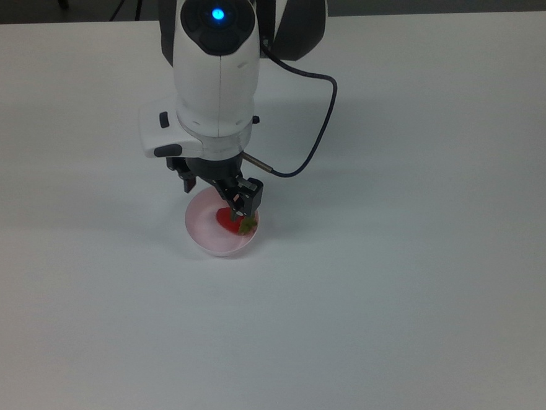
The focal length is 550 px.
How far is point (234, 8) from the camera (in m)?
0.500
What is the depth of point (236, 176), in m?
0.701
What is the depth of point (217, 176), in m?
0.676
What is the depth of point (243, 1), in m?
0.506
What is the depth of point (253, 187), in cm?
70.8
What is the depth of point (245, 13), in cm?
50.6
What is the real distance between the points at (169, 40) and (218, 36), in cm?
8.9
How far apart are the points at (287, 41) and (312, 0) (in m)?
0.048
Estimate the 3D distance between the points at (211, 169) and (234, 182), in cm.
5.2
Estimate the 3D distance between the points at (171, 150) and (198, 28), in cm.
16.1
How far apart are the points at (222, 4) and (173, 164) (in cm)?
29.9
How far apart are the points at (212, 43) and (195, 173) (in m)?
0.218
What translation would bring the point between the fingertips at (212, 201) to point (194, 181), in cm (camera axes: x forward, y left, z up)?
-0.2, 2.7, 3.0
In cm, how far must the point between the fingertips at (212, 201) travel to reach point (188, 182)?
4.7
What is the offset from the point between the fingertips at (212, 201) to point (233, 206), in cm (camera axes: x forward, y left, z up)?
-5.7, -3.4, -0.9
